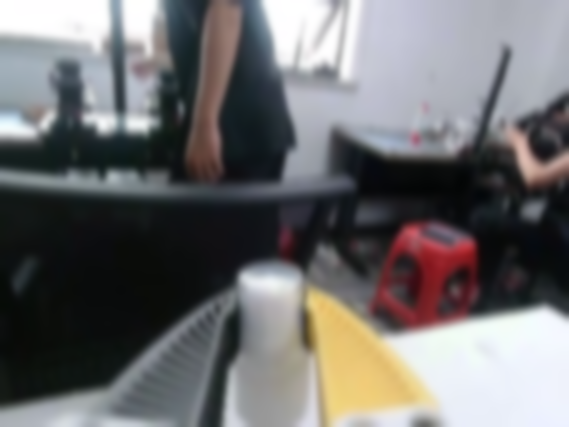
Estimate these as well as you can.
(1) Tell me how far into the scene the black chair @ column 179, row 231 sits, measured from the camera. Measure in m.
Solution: 0.47
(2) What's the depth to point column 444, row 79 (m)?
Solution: 2.16
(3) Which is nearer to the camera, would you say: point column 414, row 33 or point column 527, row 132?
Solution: point column 527, row 132
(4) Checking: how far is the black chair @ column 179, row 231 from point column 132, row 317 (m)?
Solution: 0.15
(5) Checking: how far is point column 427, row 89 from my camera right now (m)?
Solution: 2.16
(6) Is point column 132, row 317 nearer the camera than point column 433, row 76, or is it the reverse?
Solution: point column 132, row 317
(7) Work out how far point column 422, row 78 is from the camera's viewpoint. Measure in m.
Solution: 2.13
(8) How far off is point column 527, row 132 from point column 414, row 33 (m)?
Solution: 0.83
